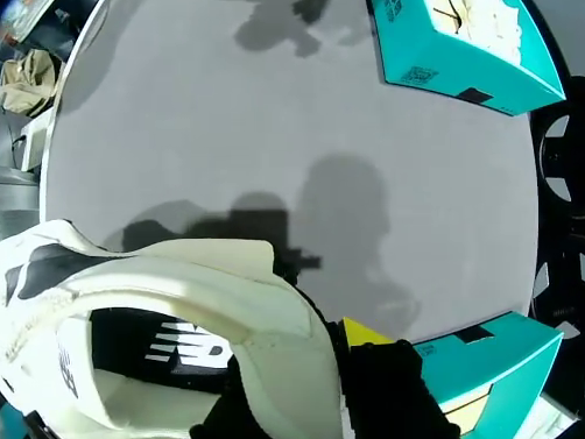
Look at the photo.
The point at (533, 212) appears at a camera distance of 31.3 centimetres.
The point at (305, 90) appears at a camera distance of 30.1 centimetres.
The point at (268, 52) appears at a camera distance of 29.8 centimetres.
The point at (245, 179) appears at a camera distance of 30.3 centimetres.
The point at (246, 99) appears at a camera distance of 30.0 centimetres.
